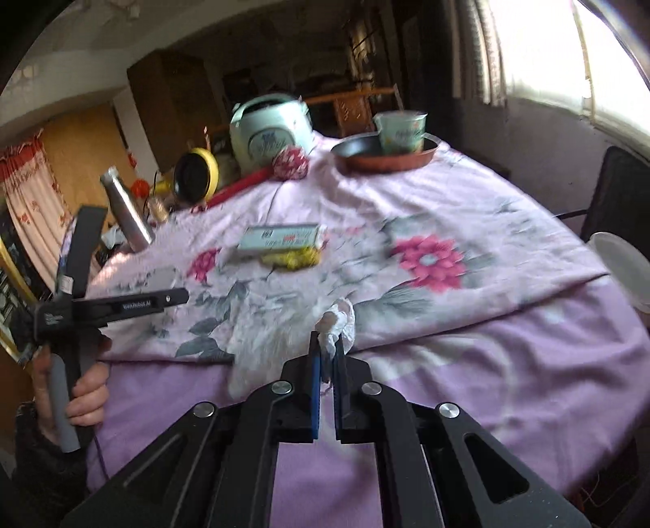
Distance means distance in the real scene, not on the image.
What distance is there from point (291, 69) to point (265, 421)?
16.886ft

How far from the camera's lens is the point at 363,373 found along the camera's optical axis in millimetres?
93

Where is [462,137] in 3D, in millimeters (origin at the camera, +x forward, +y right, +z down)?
(1360, 938, -963)

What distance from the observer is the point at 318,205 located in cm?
40.5

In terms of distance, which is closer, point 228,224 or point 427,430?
point 427,430

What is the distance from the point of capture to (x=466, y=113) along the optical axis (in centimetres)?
120.6

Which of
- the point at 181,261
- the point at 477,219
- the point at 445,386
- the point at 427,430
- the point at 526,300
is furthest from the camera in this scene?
the point at 181,261

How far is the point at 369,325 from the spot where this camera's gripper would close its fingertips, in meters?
0.08

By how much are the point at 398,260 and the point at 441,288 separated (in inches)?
2.42

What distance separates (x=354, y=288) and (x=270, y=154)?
1.503ft

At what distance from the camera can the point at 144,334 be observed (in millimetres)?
247

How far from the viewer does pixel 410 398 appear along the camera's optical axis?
154 millimetres

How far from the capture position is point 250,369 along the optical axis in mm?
192

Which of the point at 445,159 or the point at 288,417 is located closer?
the point at 288,417

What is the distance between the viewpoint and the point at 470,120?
119.8 centimetres

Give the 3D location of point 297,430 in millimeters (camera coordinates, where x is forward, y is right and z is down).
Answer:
(65, -9, 46)

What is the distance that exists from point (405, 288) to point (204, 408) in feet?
0.66

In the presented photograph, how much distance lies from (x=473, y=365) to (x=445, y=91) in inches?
69.61

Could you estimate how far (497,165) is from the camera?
43.71 inches

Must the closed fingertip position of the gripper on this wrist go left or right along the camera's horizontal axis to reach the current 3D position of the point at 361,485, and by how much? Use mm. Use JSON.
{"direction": "right", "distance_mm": 19}

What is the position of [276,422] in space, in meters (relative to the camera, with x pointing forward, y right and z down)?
(0.066, -0.015, 0.045)

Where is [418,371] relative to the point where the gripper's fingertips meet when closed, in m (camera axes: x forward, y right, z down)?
(0.039, 0.067, 0.034)

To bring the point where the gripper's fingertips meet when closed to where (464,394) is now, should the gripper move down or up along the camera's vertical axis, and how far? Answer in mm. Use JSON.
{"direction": "down", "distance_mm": 48}

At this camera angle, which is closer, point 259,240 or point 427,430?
point 427,430

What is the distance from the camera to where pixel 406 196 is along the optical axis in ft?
1.21

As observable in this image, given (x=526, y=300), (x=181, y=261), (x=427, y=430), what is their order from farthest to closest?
(x=181, y=261)
(x=526, y=300)
(x=427, y=430)

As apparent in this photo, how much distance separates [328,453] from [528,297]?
0.706ft
